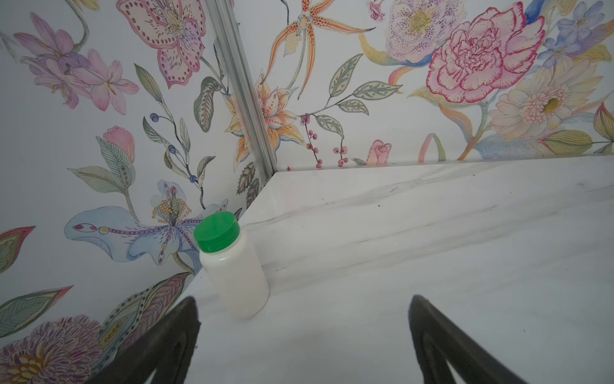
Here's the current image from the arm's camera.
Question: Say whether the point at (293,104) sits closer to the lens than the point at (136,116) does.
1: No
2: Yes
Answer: 1

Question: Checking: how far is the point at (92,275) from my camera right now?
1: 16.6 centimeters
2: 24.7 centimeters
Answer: 2

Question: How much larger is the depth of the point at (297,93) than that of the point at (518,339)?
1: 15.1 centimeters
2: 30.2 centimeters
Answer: 2

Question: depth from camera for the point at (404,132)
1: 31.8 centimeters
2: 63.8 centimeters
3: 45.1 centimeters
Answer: 3

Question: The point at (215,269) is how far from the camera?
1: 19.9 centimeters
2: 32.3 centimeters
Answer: 1

